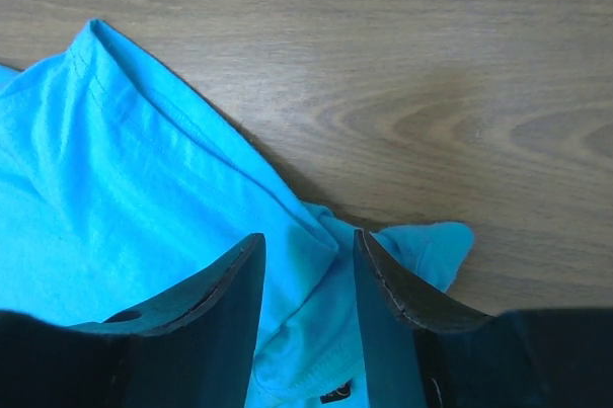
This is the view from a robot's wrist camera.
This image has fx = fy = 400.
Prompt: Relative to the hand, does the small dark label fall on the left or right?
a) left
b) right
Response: b)

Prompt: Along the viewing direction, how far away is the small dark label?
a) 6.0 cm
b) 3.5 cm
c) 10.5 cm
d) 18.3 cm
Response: d)

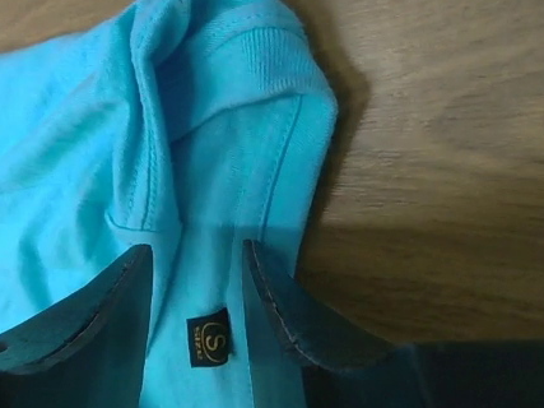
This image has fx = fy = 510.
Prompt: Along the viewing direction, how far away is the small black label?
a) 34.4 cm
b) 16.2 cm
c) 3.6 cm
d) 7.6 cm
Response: b)

